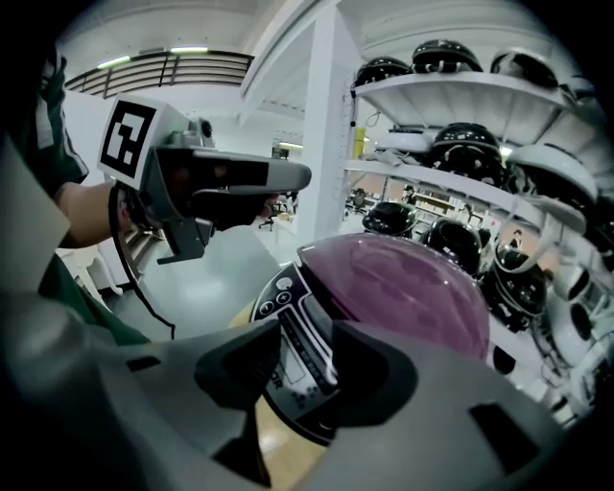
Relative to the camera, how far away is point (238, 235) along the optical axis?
2713 millimetres

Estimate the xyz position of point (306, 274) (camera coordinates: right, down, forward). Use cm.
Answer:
(-0.1, 3.2, 17.1)

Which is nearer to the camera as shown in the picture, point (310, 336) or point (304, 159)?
point (310, 336)

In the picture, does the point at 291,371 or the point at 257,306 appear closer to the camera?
the point at 291,371

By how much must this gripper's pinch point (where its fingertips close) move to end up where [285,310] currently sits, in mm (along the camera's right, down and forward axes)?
(-14, 8, 26)

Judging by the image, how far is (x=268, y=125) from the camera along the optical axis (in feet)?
10.336

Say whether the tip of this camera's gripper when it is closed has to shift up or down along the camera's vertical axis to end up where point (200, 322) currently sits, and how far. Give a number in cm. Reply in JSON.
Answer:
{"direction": "down", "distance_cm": 63.9}

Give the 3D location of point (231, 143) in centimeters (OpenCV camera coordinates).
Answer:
(-196.7, -271.4, 302.5)

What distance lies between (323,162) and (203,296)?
1.677 meters

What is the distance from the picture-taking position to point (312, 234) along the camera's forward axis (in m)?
0.948

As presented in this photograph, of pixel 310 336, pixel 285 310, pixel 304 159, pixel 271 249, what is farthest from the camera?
pixel 271 249

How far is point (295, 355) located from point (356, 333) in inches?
2.23

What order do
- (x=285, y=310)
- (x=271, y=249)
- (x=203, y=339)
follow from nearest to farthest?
(x=203, y=339) < (x=285, y=310) < (x=271, y=249)

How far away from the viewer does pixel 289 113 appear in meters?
2.446

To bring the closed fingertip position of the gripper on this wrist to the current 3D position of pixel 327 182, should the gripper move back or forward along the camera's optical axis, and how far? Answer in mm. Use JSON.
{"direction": "forward", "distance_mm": 687}

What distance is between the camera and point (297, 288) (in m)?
0.154

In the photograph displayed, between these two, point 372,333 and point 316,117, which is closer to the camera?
point 372,333

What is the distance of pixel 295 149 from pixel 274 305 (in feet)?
18.759

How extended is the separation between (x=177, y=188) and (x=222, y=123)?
4.512m

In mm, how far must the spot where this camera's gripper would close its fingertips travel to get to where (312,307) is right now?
25

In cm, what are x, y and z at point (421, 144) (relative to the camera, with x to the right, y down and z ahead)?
(48.8, -44.3, 44.4)

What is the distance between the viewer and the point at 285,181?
11.2 cm

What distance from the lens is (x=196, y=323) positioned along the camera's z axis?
1.044 meters

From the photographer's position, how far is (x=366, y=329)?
7.5 cm

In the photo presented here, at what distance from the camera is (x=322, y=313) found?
0.400ft

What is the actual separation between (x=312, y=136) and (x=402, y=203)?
70.8cm

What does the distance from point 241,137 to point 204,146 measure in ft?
14.324
